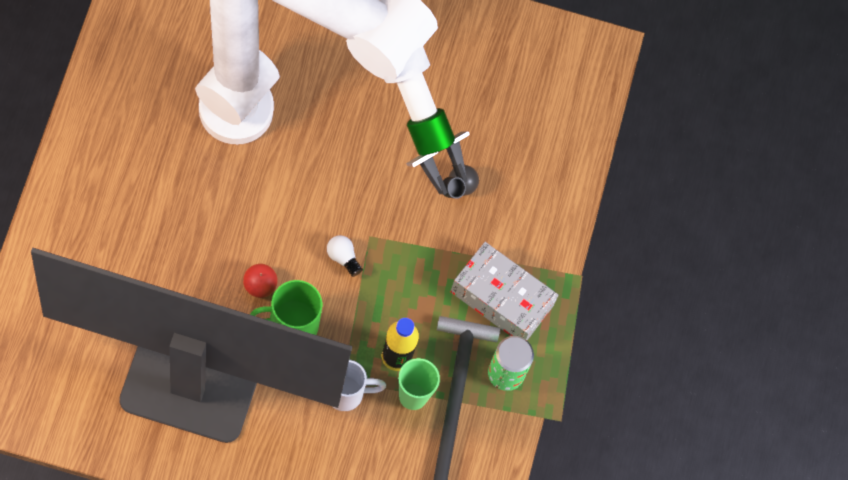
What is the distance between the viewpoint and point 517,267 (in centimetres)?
405.1

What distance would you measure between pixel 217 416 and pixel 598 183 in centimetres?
83.0

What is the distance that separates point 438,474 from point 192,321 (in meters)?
0.570

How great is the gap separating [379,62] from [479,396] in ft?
2.226

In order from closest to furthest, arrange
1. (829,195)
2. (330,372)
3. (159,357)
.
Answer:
(330,372) → (159,357) → (829,195)

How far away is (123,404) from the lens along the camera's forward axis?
395.2 centimetres

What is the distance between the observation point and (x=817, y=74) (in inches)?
208.16

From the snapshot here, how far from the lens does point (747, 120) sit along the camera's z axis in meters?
5.229

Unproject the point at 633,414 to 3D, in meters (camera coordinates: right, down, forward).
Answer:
(0.457, 0.381, 4.956)

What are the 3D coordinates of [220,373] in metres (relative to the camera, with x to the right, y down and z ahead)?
(-0.357, 0.234, 3.988)

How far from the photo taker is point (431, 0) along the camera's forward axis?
4.292 m

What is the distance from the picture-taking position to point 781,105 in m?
5.251

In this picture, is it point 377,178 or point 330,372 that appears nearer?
point 330,372

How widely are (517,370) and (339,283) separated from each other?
1.239ft

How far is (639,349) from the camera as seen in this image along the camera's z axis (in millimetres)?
5009

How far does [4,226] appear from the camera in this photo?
4.965 metres

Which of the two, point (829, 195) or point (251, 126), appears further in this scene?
point (829, 195)
